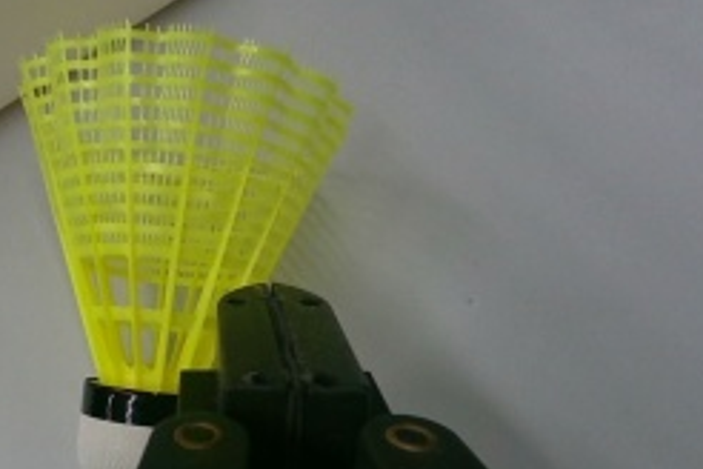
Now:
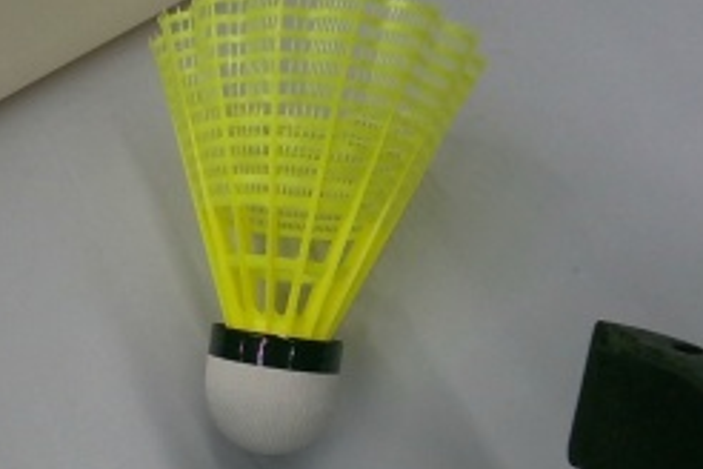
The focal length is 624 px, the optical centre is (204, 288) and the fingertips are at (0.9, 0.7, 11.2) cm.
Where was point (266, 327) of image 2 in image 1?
[137, 382]
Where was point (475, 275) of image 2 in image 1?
[368, 311]
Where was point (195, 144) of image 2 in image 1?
[58, 192]
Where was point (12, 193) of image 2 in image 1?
out of view
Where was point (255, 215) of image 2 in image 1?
[118, 266]
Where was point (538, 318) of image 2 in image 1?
[431, 352]
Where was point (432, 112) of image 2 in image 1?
[296, 156]
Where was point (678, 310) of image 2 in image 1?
[566, 338]
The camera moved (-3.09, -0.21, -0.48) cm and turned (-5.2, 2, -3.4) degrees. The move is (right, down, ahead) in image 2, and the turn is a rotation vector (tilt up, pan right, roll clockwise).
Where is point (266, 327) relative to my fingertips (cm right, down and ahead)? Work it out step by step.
In image 1: (137, 382)
Lens distortion: small
Corrected for the turn = (137, 382) rotated by (5.2, -2, 3.4) degrees = (112, 320)
Parallax in x = 112 − 266 = -154 px
Pixels from centre = 112 − 204 = -92 px
Depth = (focal length × move right − pixels from centre × move ahead) / parallax = (624 × (-3.09) − (-92) × (-0.48)) / (-154) = (-1928.16 − 44.16) / (-154) = -1972.32 / (-154) = 12.8 cm
Right of the camera = (x − centre x) × depth / focal length = (266 − 204) × 12.8 / 624 = 1.3 cm
Down from the camera = (y − centre y) × depth / focal length = (327 − 288) × 12.8 / 624 = 0.8 cm
From the fingertips = (right, down, depth) − fingertips = (1.3, 0.8, 12.8) − (0.9, 0.7, 11.2) = (0.4, 0.1, 1.6) cm
Would closing now pinch that exact spot? maybe
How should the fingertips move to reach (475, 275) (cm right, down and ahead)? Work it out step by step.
In image 1: (368, 311)
Lens distortion: small
Corrected for the turn = (368, 311) rotated by (5.2, -2, 3.4) degrees = (345, 263)
Parallax in x = 345 − 475 = -130 px
Pixels from centre = 345 − 204 = 141 px
Depth = (focal length × move right − pixels from centre × move ahead) / parallax = (624 × (-3.09) − 141 × (-0.48)) / (-130) = (-1928.16 − (-67.68)) / (-130) = -1860.48 / (-130) = 14.3 cm
Right of the camera = (x − centre x) × depth / focal length = (475 − 204) × 14.3 / 624 = 6.2 cm
Down from the camera = (y − centre y) × depth / focal length = (275 − 288) × 14.3 / 624 = -0.3 cm
From the fingertips = (right, down, depth) − fingertips = (6.2, -0.3, 14.3) − (0.9, 0.7, 11.2) = (5.3, -1.0, 3.1) cm
Would closing now pinch that exact spot? no
